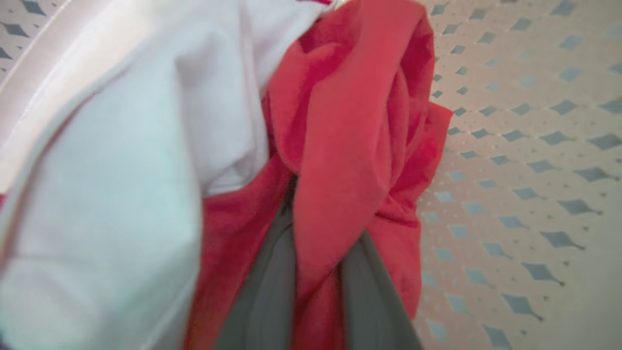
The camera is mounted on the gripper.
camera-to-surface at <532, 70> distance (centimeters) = 9.2
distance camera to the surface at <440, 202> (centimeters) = 10.7
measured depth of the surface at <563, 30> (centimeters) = 8.1
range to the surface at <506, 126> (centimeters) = 9.7
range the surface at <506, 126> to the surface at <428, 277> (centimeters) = 7.2
